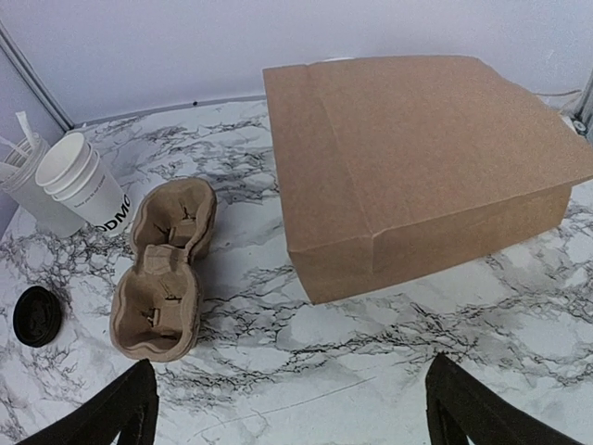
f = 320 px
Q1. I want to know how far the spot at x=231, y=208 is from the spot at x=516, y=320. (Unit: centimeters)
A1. 35.9

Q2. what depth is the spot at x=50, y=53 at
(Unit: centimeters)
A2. 52.5

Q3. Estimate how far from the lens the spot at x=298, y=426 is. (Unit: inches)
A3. 9.8

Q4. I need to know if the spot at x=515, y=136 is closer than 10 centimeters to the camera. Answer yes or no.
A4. No.

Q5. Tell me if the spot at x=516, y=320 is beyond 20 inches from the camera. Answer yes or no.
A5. No.

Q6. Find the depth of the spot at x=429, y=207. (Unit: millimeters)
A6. 212

